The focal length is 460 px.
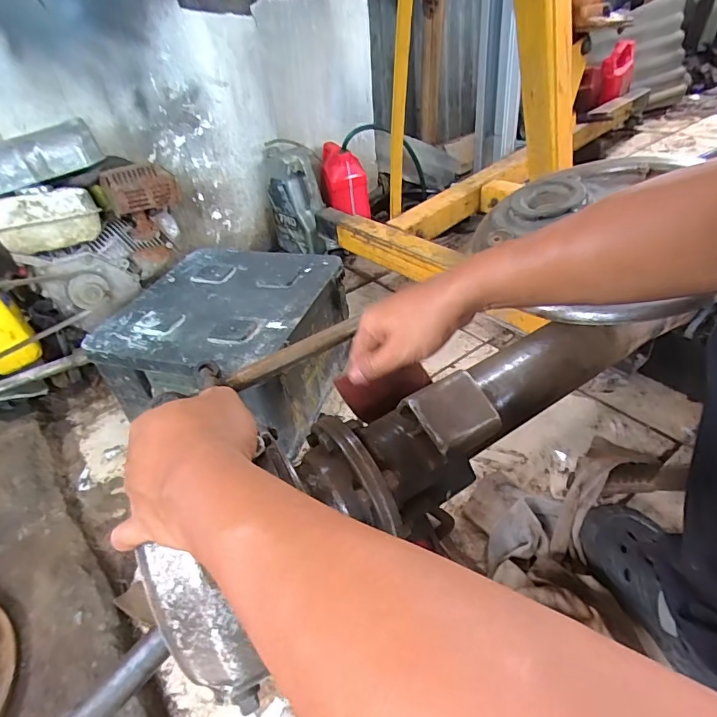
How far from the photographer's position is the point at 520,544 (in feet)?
2.036

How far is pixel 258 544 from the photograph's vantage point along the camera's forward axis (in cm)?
17.6

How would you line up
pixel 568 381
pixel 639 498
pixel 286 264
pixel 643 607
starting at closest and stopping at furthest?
1. pixel 568 381
2. pixel 643 607
3. pixel 639 498
4. pixel 286 264

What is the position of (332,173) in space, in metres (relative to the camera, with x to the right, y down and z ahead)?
(-0.072, -0.519, 1.304)

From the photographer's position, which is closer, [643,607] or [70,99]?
[643,607]

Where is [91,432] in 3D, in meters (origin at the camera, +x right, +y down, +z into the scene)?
(-0.524, 0.144, 0.911)

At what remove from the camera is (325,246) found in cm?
131.5

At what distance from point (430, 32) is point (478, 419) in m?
1.554

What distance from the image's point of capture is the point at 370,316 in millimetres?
399

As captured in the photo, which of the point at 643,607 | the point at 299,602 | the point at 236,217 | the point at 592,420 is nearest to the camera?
the point at 299,602

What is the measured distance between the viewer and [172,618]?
286 millimetres

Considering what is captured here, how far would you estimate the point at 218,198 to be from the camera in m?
1.293

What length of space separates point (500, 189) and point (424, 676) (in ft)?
4.167

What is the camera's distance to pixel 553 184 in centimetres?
53.9

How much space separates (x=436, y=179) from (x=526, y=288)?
4.836ft

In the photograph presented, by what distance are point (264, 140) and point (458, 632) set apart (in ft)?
4.531

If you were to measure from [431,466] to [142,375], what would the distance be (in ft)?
1.855

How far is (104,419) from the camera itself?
0.939 metres

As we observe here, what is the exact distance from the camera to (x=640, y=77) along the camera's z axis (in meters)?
1.662

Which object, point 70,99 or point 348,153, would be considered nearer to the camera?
point 70,99

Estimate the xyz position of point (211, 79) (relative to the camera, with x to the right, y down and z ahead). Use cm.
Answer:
(-35.7, -67.7, 112.7)

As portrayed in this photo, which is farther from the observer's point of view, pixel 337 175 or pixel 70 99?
pixel 337 175

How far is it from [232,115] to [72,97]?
36.5cm
